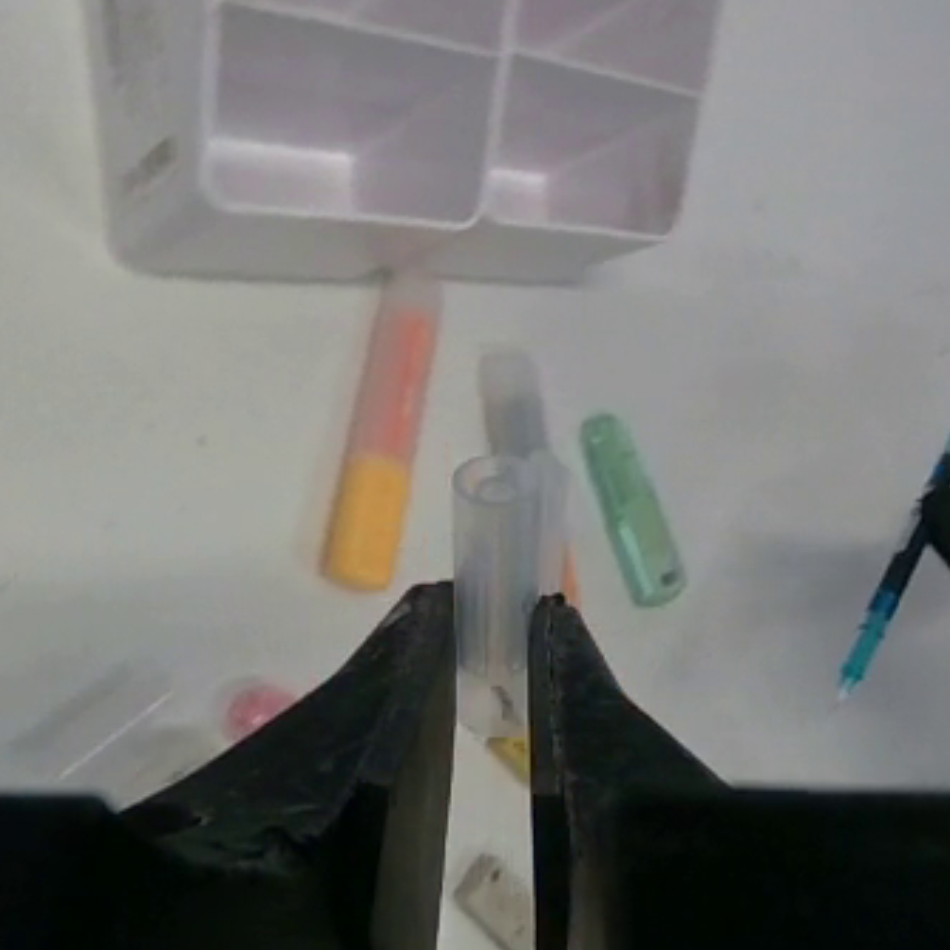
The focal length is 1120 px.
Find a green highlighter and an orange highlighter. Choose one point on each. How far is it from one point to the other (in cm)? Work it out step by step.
Green highlighter: pixel (639, 531), depth ≈ 46.7 cm
Orange highlighter: pixel (395, 387), depth ≈ 39.2 cm
Gap across the image ≈ 10.7 cm
Depth gap = 46.7 − 39.2 = 7.5 cm
Distance = √(gap across the image² + depth gap²) = √(10.7² + 7.5²) = 13.1 cm
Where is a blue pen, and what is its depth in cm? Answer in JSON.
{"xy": [911, 557], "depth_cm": 40.9}
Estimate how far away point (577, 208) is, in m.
0.45
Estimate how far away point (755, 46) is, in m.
0.58
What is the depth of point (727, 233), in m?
0.55
